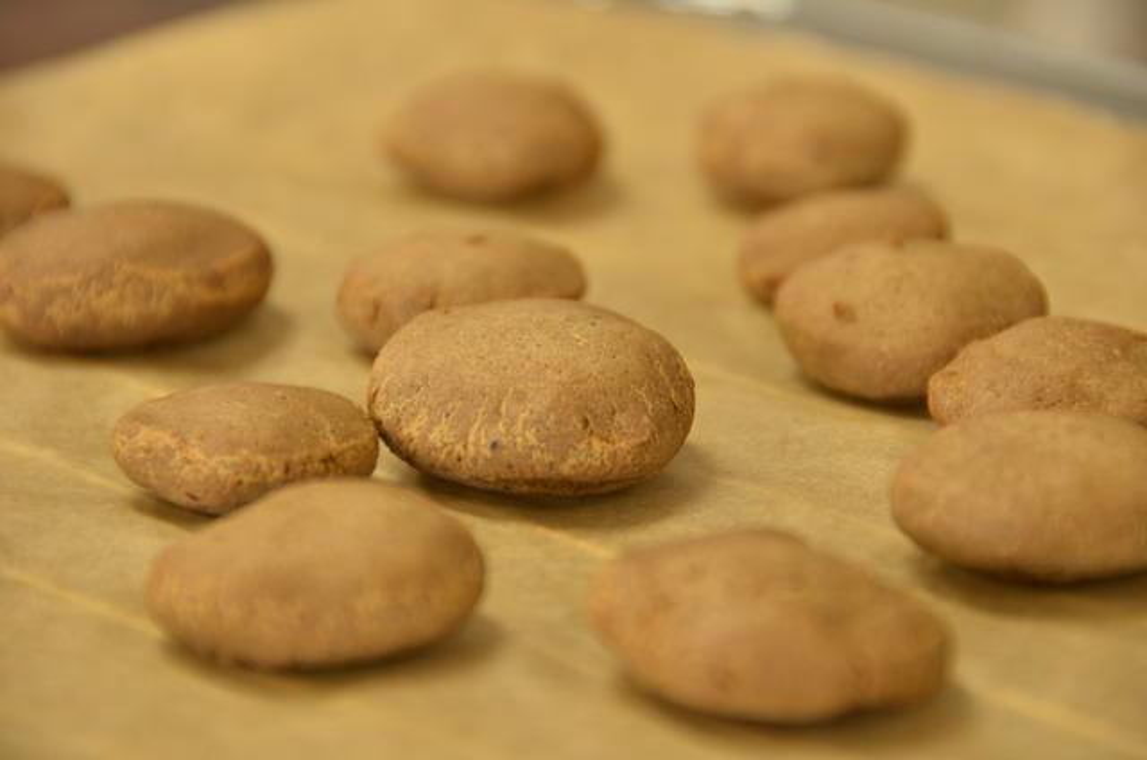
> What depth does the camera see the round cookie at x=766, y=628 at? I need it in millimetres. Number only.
342
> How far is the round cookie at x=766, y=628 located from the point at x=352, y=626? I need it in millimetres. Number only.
48
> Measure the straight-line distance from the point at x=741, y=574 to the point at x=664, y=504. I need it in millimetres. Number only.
59
